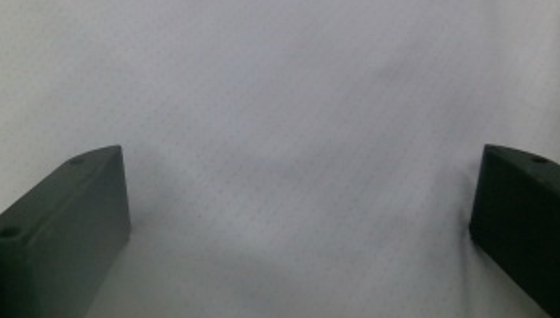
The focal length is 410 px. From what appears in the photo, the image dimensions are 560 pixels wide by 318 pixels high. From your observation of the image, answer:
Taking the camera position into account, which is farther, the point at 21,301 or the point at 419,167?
the point at 419,167

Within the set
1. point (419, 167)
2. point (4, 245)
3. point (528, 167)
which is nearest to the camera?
point (4, 245)

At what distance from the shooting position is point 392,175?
0.396ft

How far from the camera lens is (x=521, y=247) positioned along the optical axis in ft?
0.29

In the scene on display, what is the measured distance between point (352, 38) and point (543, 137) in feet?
0.24

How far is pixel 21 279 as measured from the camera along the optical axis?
6.1 centimetres

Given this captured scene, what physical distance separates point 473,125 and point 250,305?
0.304ft

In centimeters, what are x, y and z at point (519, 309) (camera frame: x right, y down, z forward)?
(5.7, 3.6, 10.2)

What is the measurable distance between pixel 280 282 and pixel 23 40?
0.13 m

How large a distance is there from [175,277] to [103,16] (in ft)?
0.36

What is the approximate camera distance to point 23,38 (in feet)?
0.49

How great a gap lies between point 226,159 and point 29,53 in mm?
92

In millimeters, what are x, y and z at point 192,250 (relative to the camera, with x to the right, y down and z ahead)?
(-22, 23, 103)

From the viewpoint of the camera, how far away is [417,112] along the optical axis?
0.14 m

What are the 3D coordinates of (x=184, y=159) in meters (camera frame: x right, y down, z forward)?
(-0.028, 0.000, 0.118)

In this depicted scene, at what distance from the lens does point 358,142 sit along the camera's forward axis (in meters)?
0.13

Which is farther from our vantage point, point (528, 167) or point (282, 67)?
point (282, 67)

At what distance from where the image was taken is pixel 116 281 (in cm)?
10.0

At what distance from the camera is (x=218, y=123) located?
0.420 ft

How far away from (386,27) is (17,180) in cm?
13.8

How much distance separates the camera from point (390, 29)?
16.0cm

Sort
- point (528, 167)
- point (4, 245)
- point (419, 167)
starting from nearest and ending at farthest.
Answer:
point (4, 245), point (528, 167), point (419, 167)
